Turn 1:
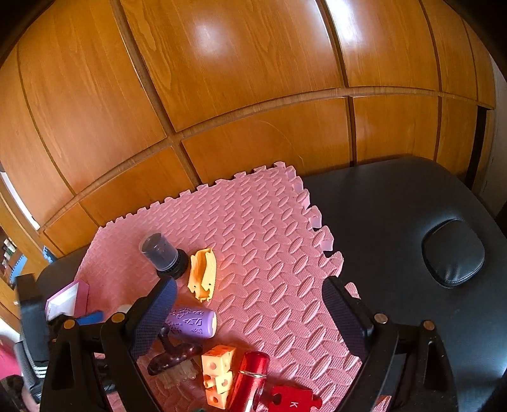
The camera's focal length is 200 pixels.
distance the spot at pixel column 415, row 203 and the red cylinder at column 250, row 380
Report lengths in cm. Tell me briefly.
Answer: About 37.1 cm, straight-line.
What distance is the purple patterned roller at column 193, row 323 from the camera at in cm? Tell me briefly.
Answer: It's roughly 18.0 cm from the lens.
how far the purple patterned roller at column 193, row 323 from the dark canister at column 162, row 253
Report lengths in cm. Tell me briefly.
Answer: Looks like 10.9 cm.
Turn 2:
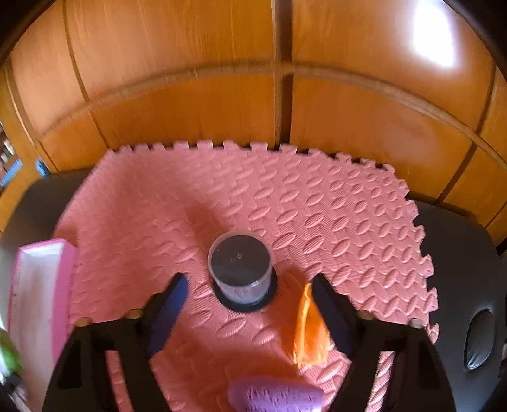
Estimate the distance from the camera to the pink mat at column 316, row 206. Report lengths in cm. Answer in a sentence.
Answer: The pink mat at column 316, row 206 sits about 22.1 cm away.
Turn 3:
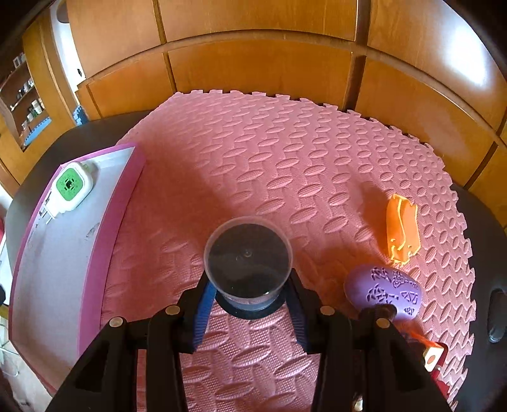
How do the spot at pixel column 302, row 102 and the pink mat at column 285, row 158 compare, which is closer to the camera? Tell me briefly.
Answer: The pink mat at column 285, row 158 sits closer.
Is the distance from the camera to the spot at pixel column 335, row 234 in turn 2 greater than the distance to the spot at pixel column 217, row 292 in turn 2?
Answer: yes
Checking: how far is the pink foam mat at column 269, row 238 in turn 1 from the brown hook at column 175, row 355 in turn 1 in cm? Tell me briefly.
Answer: approx 19.3 cm
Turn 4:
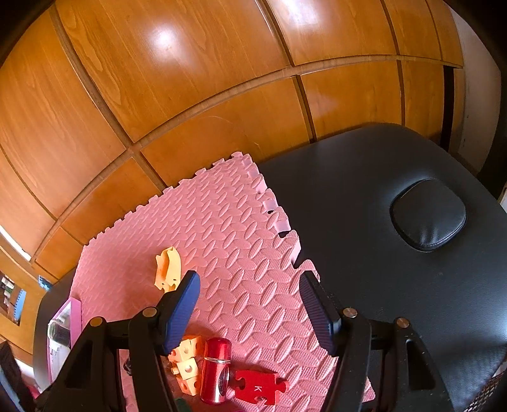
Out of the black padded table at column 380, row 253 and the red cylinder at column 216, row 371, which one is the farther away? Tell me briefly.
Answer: the black padded table
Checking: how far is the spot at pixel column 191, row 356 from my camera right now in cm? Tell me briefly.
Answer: The depth is 14.6 cm.
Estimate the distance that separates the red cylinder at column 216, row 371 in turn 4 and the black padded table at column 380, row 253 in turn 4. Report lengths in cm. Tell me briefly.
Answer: That's roughly 22.1 cm.
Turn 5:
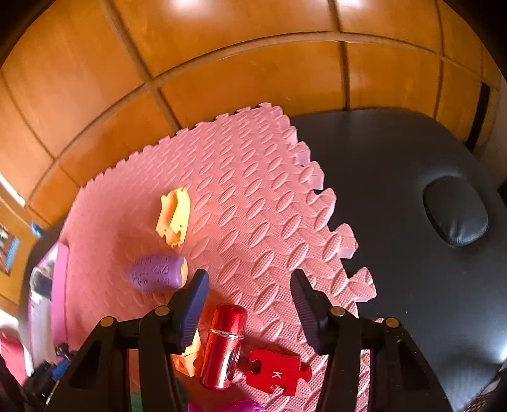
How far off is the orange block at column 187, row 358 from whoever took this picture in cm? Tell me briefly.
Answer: 11.2 cm.
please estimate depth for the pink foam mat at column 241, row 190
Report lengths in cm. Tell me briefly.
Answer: Approximately 22.5 cm.
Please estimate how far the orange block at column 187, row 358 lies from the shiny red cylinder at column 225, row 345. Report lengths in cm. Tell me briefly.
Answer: 3.2 cm or so.
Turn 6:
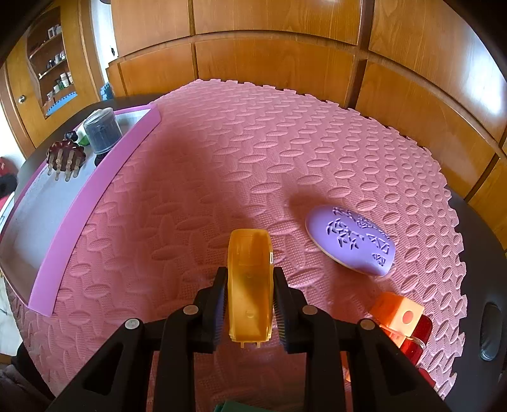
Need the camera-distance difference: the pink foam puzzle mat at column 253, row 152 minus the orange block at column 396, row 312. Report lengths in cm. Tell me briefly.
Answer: by 12.7 cm
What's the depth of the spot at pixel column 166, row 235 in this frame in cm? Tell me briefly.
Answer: Close to 14.5 cm.
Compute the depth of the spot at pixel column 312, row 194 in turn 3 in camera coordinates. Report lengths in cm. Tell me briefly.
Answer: Approximately 18.4 cm.
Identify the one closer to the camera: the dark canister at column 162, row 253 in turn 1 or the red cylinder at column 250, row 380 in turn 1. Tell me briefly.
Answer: The red cylinder sits closer.
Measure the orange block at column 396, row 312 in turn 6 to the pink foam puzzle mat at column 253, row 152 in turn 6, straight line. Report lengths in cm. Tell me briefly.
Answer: About 19.4 cm.
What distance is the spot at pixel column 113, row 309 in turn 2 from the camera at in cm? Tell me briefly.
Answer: The depth is 15.5 cm.
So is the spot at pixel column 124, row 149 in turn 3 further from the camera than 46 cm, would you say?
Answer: no
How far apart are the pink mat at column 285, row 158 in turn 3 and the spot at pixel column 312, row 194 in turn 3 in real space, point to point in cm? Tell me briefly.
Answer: Approximately 5.7 cm.
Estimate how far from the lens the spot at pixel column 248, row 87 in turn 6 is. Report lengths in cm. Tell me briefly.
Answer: Roughly 33.3 cm from the viewpoint.
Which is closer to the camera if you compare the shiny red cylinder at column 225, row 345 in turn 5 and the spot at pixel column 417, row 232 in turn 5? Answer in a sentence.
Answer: The nearer one is the shiny red cylinder at column 225, row 345 in turn 5.
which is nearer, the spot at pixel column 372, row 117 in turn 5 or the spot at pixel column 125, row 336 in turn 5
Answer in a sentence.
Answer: The spot at pixel column 125, row 336 in turn 5 sits closer.
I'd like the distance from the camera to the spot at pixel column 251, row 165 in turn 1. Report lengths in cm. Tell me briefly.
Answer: Around 42.3 cm.
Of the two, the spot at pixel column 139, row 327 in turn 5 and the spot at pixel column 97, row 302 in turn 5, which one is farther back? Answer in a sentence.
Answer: The more distant is the spot at pixel column 97, row 302 in turn 5.
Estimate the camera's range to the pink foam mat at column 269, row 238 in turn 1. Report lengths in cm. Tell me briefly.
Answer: Maybe 27.3 cm.
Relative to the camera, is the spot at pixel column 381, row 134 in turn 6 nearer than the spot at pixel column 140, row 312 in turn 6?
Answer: no
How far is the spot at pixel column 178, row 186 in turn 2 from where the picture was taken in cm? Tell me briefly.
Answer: The depth is 24.8 cm.
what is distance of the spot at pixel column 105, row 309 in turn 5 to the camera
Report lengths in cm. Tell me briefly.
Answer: Looks like 18.1 cm.
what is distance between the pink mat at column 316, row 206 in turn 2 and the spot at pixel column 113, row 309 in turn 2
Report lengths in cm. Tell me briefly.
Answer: About 26.0 cm apart.
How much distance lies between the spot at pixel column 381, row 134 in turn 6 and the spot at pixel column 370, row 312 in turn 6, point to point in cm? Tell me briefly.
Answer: About 29.8 cm, straight-line.
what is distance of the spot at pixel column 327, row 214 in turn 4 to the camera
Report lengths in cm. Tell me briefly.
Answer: Its depth is about 26.3 cm.
